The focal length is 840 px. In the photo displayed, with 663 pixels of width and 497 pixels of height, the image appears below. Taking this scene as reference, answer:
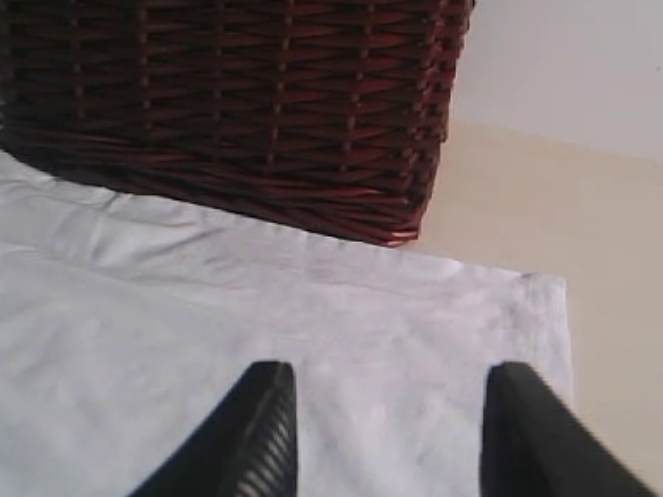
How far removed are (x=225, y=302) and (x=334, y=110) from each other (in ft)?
0.422

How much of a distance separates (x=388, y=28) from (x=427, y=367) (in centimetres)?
18.6

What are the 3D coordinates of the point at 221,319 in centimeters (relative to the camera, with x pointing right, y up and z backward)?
(-5.7, -3.7, -45.1)

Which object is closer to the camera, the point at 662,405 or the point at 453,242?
the point at 662,405

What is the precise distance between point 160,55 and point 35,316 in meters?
0.164

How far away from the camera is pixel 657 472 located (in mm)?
396

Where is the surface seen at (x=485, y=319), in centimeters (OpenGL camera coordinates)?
(8.7, -4.0, -47.7)

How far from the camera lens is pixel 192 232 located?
0.522m

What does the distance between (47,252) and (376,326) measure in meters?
0.189

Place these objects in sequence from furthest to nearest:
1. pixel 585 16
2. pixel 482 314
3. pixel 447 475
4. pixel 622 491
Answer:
pixel 585 16 > pixel 482 314 > pixel 447 475 > pixel 622 491

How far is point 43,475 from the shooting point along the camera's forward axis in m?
0.357

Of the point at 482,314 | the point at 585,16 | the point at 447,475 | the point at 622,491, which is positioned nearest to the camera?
the point at 622,491

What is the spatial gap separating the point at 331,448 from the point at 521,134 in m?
0.395

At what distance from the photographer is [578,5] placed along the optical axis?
0.622 meters

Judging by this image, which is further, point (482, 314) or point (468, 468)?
point (482, 314)

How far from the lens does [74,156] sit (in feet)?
1.805

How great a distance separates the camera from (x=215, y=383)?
0.412 metres

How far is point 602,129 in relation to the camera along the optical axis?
67.4 cm

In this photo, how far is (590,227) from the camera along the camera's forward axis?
58.1cm

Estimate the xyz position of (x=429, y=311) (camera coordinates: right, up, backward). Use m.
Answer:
(0.055, -0.035, -0.478)

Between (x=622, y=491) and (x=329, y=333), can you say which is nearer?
(x=622, y=491)

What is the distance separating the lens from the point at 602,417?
42.1 cm

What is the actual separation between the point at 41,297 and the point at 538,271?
0.289 metres
